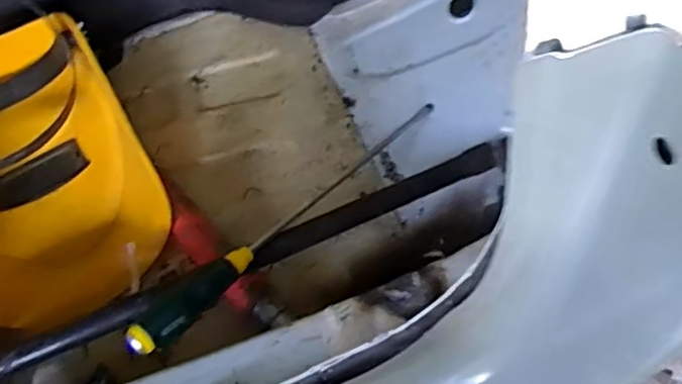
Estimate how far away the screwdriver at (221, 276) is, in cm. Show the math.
Edge pixels: (145, 354), (424, 105)
Actual span parallel to the image plane: about 37.4 cm
Span in the image = sqrt((424 - 145)^2 + (354 - 105)^2) = 374 px
Focal length: about 620 px
Depth = focal length * actual span / span in the image = 620 * 37.4 / 374 = 62.0 cm
